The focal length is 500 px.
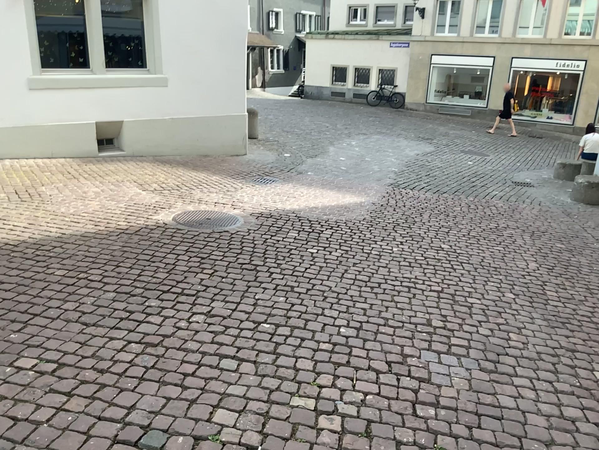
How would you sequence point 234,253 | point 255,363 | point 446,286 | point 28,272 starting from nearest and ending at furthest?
point 255,363
point 28,272
point 446,286
point 234,253

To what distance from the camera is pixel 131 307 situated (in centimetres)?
304

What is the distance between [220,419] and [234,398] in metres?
0.17

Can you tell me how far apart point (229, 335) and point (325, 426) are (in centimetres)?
90

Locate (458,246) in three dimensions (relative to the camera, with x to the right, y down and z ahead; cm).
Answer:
(161, 20, 489)

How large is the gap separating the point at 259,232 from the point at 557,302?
2.59m

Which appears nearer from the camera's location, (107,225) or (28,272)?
(28,272)

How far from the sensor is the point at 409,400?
2371mm

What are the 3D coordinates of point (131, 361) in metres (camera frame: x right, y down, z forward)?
(-0.81, 0.67, 2.47)

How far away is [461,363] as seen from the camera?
2.74 meters

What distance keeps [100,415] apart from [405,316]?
1.94 meters

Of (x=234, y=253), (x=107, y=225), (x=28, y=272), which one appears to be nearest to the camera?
(x=28, y=272)

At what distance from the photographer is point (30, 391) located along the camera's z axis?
2188mm

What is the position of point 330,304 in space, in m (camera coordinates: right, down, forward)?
(0.24, 0.53, 3.32)

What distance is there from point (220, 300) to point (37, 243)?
1.77 metres

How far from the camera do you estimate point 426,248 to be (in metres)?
4.72

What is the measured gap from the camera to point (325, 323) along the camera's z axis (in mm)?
3061

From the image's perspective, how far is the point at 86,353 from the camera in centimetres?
250

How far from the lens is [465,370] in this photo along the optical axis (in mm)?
2676

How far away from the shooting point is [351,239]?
4.80m

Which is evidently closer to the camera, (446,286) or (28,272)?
(28,272)

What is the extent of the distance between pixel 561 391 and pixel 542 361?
0.29 meters
